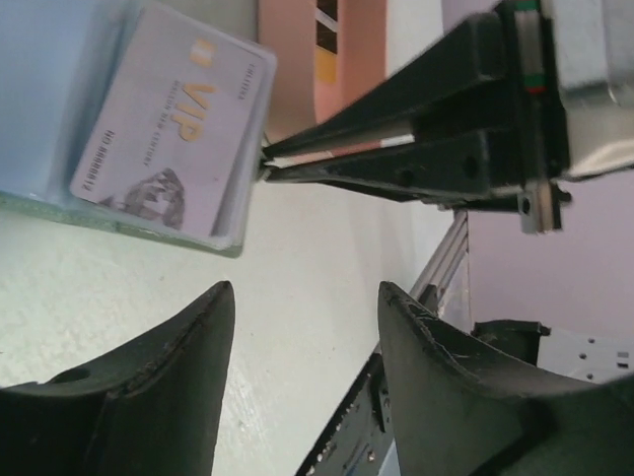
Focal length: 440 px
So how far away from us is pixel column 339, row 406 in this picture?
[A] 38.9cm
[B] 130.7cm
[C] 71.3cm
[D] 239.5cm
A
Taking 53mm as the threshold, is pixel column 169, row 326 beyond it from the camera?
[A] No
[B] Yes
B
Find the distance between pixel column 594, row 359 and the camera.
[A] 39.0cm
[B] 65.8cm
A
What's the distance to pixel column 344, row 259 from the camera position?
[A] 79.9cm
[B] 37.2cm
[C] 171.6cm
B
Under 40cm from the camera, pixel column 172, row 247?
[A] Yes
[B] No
A
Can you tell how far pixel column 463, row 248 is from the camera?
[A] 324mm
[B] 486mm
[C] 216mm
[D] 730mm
D
